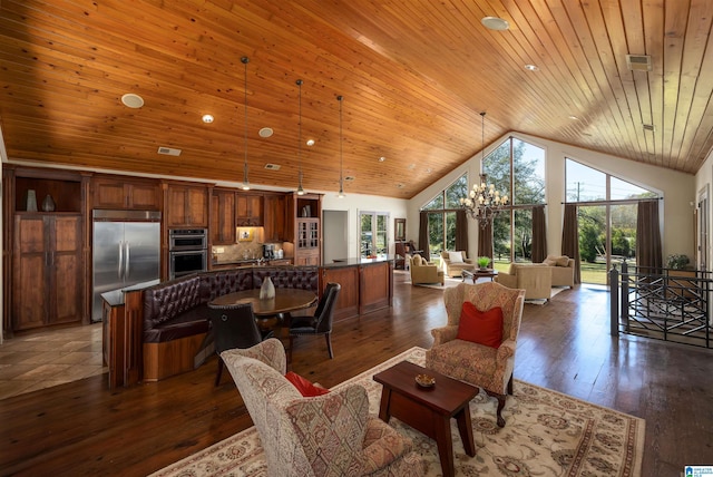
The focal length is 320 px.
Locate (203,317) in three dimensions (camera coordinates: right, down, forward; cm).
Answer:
(-190, 98, 396)

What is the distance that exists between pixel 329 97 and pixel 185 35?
2.40 meters

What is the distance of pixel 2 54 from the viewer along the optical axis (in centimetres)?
331

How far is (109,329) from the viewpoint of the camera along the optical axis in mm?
3254

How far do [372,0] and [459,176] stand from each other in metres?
8.81

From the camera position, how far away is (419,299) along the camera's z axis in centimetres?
719

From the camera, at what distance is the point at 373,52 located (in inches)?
185

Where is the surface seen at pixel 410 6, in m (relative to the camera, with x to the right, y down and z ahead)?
(0.54, -2.34, 3.21)

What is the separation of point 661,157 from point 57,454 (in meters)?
10.3

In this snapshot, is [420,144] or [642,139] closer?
[642,139]

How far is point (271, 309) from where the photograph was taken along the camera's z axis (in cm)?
347

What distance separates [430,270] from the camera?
8766 millimetres

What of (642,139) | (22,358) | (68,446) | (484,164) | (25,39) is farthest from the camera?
(484,164)

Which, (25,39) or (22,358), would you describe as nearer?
(25,39)

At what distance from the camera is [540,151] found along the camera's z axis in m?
9.80

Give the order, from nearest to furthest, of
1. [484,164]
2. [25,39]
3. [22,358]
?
1. [25,39]
2. [22,358]
3. [484,164]

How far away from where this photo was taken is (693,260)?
7609mm

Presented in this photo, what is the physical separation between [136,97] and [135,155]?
64.2 inches

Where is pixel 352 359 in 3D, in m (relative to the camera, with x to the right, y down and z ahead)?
(-0.05, 1.48, 3.91)

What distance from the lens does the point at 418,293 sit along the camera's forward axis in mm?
7797

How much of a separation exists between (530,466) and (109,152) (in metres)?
6.90

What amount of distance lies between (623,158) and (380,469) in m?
10.3

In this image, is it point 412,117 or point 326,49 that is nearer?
point 326,49
